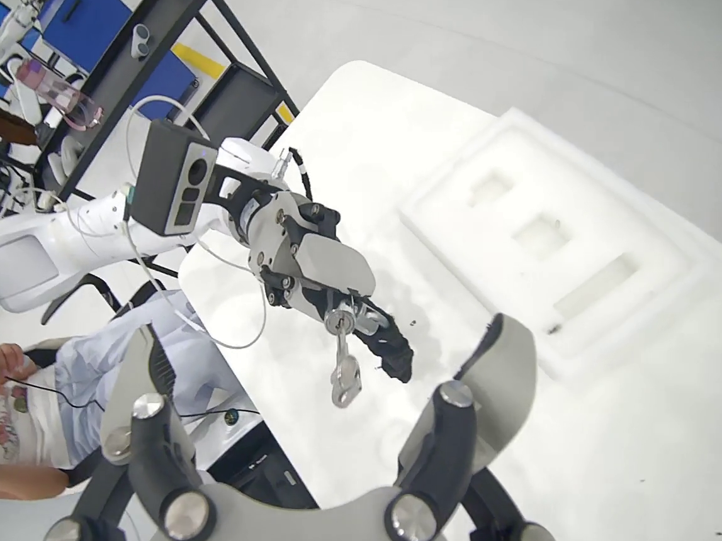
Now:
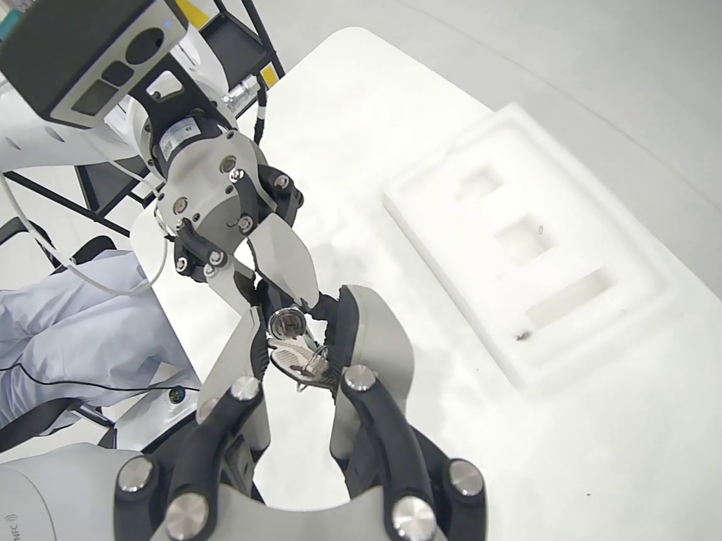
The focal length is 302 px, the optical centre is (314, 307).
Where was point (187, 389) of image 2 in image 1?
[239, 411]
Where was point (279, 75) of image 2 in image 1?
[293, 113]
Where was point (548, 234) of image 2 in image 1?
[565, 227]
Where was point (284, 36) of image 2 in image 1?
[292, 71]
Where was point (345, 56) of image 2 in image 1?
[350, 90]
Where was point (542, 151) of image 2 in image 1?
[549, 149]
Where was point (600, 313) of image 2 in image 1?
[630, 297]
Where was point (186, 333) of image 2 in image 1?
[236, 358]
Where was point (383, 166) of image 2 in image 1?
[397, 185]
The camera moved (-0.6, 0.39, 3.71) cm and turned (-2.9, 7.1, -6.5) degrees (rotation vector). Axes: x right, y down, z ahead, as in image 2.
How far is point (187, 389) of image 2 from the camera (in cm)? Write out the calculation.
Match in image 1: (239, 411)
Lens distortion: small
Corrected for the turn = (239, 411) rotated by (2.9, -7.1, 6.5) degrees = (188, 387)
Parallax in y = 387 - 389 = -2 px, too small to triangulate
Depth by eye: about 75.1 cm
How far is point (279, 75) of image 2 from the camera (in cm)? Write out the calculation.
Match in image 1: (293, 113)
Lens distortion: too large to triangulate
Depth by eye: about 89.0 cm
